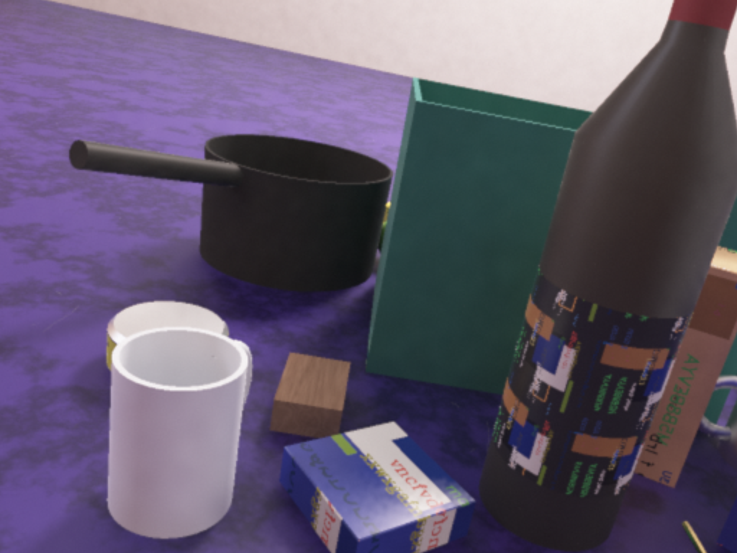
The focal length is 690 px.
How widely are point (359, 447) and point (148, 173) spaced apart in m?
0.298

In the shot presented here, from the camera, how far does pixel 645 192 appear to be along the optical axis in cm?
32.9

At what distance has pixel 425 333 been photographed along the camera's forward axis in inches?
21.80

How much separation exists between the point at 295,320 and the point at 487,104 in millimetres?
281

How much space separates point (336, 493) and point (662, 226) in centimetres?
22.1

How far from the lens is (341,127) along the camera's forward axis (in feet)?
5.483

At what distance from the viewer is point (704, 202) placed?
328 millimetres

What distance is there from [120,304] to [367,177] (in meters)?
0.328

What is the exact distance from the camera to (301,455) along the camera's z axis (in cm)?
40.7

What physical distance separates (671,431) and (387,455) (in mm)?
206

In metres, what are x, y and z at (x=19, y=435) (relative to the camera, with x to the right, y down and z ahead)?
(-0.211, 0.096, 0.426)

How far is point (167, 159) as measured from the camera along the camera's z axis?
58.9 cm

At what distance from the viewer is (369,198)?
0.698m

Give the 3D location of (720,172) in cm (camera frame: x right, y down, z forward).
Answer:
(16.8, -5.0, 32.4)

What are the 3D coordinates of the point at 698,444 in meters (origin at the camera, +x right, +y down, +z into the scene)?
(0.267, 0.135, 0.545)

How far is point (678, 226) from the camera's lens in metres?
0.331

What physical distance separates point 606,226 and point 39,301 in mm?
468

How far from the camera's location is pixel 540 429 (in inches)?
15.22
